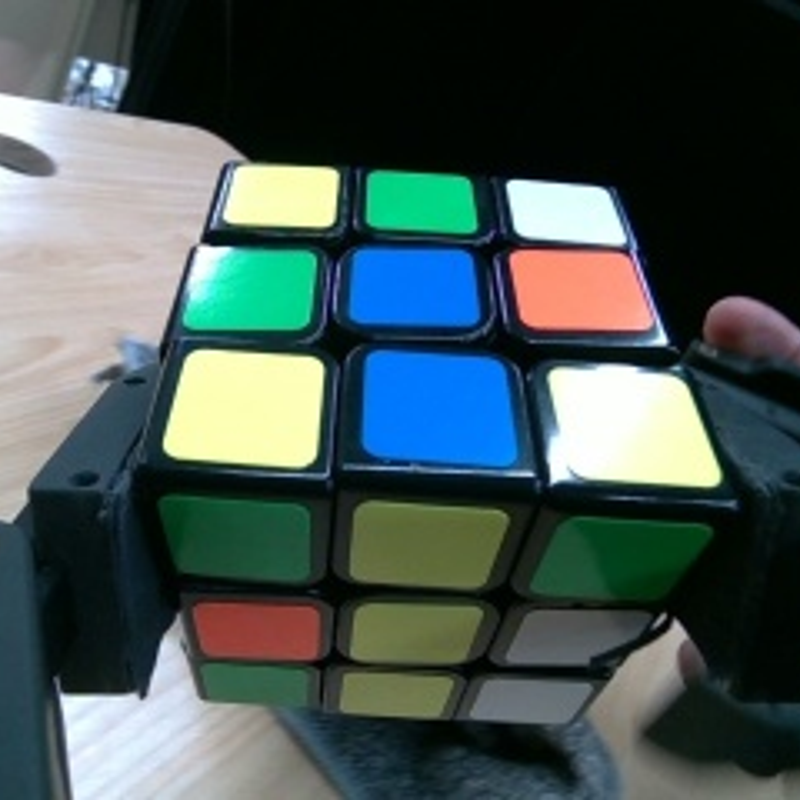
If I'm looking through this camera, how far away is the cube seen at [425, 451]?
7.3 cm
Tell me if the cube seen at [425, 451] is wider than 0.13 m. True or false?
false
